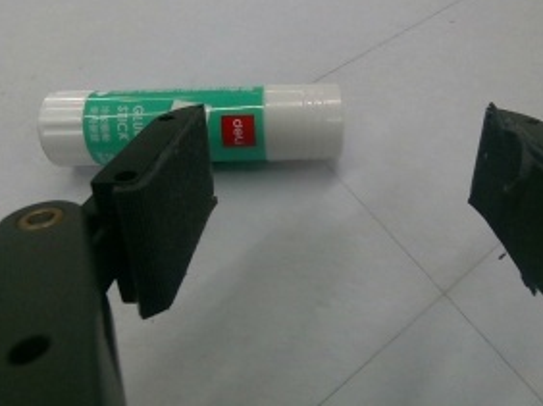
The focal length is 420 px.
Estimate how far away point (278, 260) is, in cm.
13.6
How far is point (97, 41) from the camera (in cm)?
18.4
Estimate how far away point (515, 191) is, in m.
0.091
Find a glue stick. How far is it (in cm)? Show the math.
Location: (274, 122)
Edges: (39, 128), (341, 121)
Span in pixels = sqrt((341 - 39)**2 + (128 - 121)**2) = 302 px
Actual span ~ 9.8 cm
Distance from the camera = focal length * actual span / span in pixels = 420 * 9.8 / 302 = 13.6 cm
